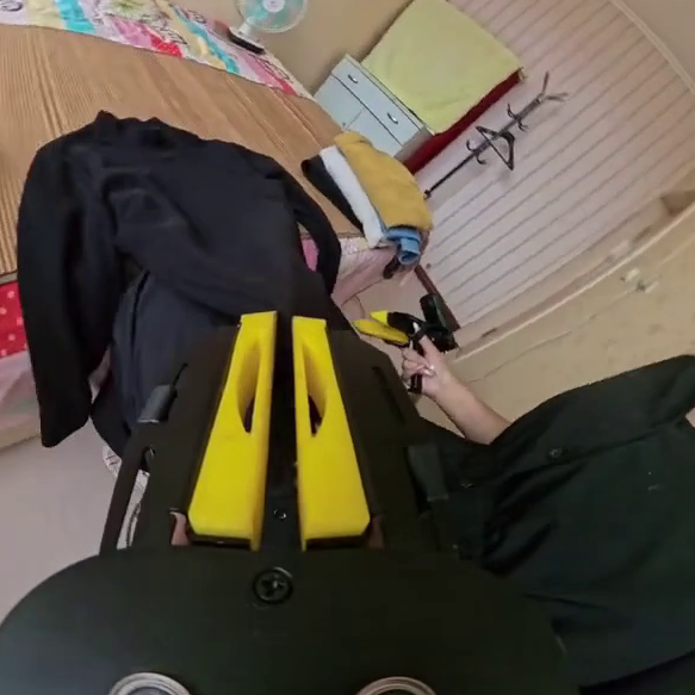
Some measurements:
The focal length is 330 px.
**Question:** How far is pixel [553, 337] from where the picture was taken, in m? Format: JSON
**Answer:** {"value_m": 1.744}

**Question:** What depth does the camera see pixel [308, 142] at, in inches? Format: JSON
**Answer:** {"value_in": 50.4}

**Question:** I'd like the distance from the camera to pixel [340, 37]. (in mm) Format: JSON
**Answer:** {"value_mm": 2293}

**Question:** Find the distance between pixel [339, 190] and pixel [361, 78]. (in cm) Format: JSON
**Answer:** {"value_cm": 247.3}

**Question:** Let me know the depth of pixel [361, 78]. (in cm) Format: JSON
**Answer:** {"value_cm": 257.4}

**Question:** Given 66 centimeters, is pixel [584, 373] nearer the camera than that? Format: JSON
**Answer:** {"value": false}

